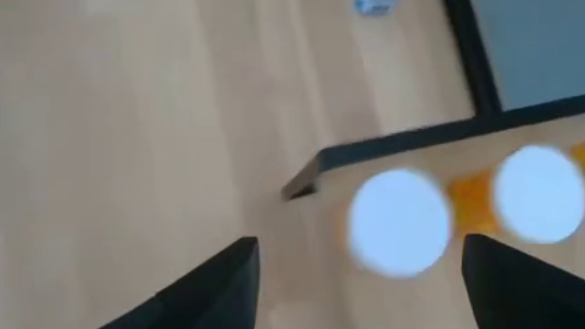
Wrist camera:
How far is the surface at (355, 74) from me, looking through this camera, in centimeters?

Looks like 42.0 centimeters.

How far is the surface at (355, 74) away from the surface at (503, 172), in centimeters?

Somewhere around 24.7 centimeters.

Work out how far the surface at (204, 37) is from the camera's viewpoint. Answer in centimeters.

41.2 centimeters.

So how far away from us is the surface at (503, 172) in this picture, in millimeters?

It's 192 millimeters away.

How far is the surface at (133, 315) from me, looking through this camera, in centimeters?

Around 6.7 centimeters.

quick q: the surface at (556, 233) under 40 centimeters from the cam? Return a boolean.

true

